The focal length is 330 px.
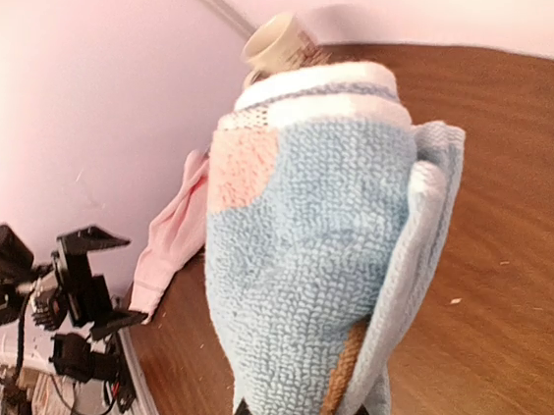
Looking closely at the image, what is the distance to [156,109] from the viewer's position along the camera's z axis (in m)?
0.664

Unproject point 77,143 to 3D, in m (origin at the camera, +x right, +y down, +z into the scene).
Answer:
(-0.412, -0.132, 0.595)

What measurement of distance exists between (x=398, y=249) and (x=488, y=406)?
0.771 ft

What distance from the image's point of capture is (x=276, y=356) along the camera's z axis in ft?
0.214

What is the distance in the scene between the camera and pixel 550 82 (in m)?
0.249

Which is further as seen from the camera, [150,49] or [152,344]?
[150,49]

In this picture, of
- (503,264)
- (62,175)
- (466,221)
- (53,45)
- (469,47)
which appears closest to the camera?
(503,264)

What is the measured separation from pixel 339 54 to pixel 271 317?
1.816 feet

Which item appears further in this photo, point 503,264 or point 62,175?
point 62,175

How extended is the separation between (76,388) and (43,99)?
757mm

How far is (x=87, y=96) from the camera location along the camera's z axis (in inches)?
22.67

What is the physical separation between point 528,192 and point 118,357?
727mm

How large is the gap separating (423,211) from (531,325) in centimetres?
22.9

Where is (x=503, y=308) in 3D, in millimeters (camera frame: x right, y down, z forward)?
(181, 81, 216)

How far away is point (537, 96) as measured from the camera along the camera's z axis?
0.843ft

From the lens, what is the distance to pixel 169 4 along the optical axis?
0.592m

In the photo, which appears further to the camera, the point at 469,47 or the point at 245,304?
the point at 469,47

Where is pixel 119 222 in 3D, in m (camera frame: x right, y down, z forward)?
(-0.357, 0.031, 0.698)

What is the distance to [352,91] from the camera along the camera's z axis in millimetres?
71

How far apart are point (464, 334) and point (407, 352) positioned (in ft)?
0.177

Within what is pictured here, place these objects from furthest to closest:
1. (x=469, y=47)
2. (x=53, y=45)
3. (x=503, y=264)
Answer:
(x=53, y=45), (x=469, y=47), (x=503, y=264)

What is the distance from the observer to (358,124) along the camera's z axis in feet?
0.221

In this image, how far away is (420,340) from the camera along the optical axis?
0.834 ft
